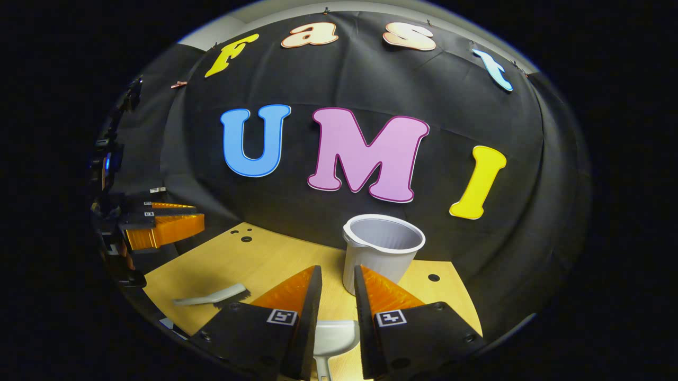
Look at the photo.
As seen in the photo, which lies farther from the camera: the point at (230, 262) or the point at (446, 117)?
The point at (230, 262)
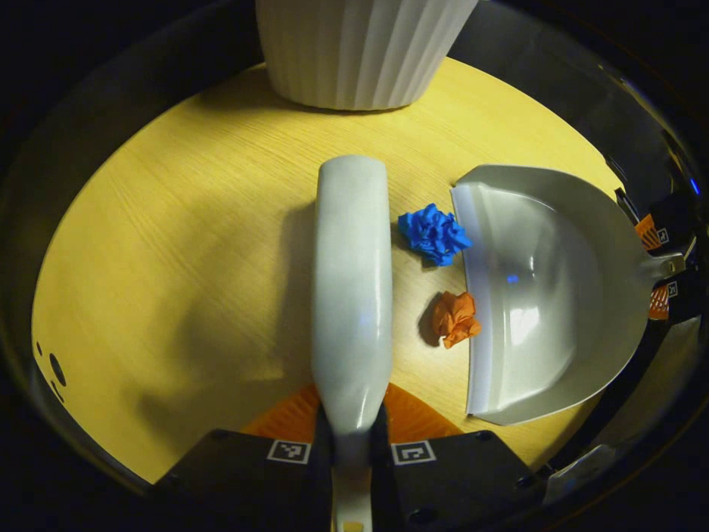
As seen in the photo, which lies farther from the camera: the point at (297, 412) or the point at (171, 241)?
The point at (171, 241)
